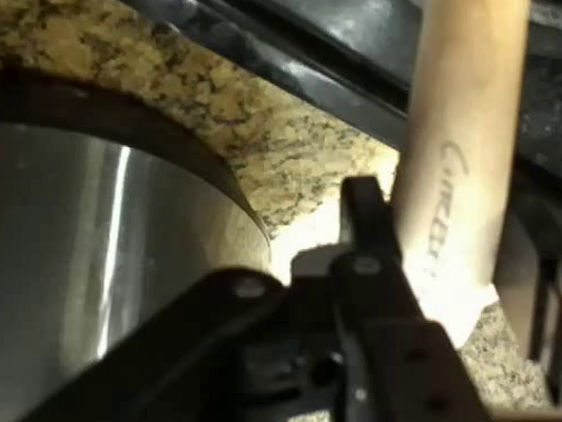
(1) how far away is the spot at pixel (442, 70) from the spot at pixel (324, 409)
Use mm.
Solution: Roughly 63 mm.
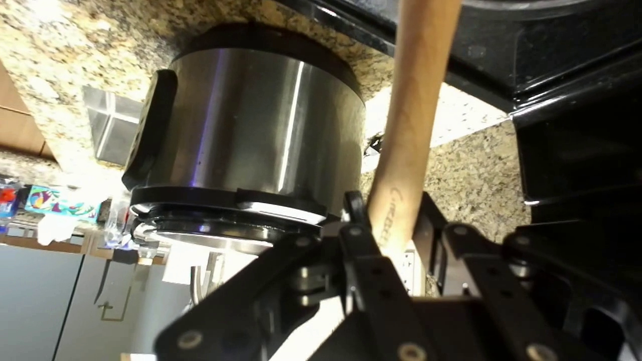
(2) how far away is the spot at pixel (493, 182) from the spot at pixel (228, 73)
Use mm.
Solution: Roughly 352 mm.
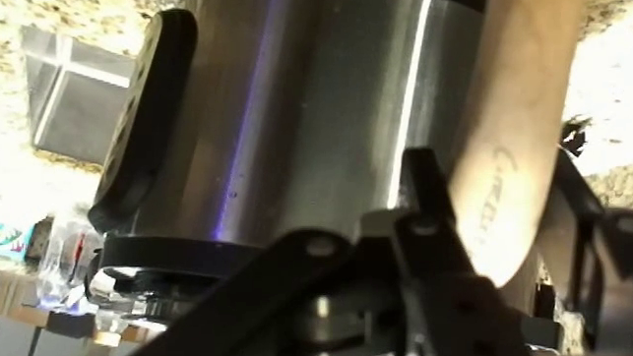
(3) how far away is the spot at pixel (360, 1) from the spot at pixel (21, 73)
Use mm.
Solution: Roughly 485 mm.
